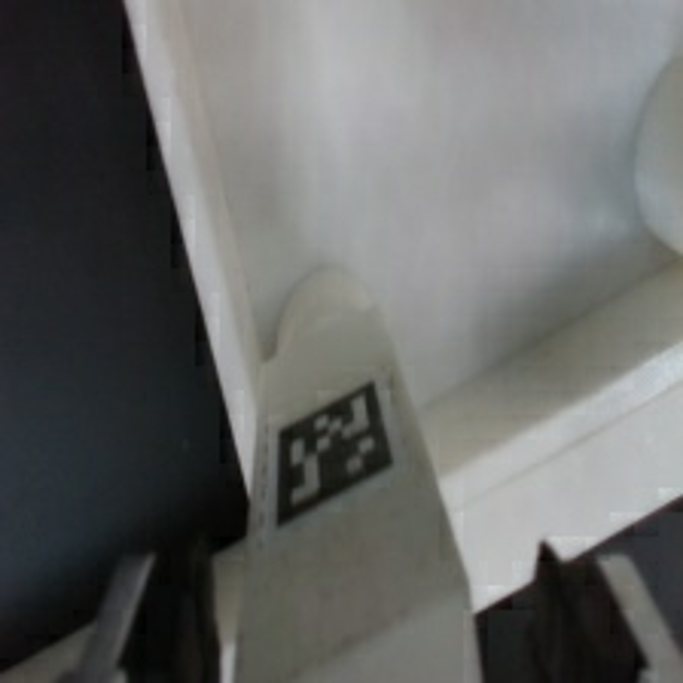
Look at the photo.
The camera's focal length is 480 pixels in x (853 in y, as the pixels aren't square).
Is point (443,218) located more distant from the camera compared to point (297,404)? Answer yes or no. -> yes
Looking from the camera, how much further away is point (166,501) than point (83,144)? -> 2.2 cm
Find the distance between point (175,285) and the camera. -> 14.3 cm
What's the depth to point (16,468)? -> 14.9 cm
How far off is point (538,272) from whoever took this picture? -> 15.2 cm
